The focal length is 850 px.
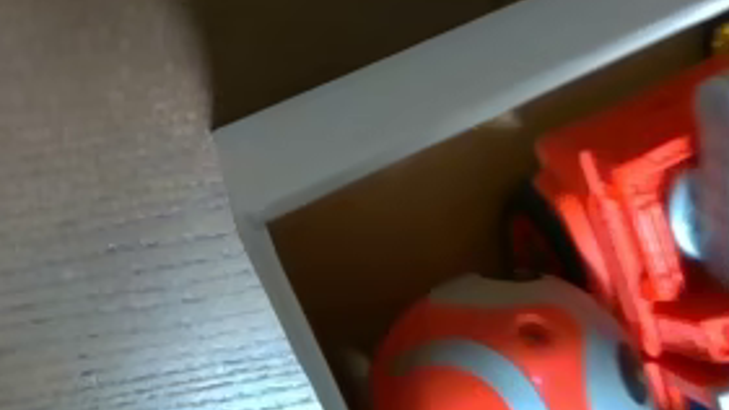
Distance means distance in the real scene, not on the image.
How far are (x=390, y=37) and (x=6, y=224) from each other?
0.307 feet

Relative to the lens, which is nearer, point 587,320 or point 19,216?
point 587,320

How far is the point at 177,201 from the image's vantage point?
194 millimetres

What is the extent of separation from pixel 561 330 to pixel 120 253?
10.0 centimetres

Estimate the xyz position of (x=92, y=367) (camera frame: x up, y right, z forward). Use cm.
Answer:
(-3.7, -6.2, 19.6)

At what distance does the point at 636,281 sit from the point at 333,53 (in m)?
0.084

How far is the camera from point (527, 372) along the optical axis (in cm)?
14.6

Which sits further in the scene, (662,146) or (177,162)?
(177,162)

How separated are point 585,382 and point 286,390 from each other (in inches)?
3.34

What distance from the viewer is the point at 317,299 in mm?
203

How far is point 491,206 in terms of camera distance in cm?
20.6

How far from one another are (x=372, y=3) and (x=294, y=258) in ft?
0.200

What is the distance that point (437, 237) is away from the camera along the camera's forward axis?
0.205 meters

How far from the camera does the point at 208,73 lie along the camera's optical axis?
19.1 centimetres

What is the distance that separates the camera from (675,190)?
163 mm

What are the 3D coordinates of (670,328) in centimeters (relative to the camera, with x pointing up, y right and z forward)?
(-2.5, 6.2, 16.4)

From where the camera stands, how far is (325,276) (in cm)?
20.2

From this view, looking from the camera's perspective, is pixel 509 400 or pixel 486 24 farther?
pixel 486 24

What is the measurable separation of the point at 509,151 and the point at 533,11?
0.039 metres

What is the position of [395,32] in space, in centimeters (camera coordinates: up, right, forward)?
(3.9, 0.8, 19.7)

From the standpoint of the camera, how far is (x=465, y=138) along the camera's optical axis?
0.663ft
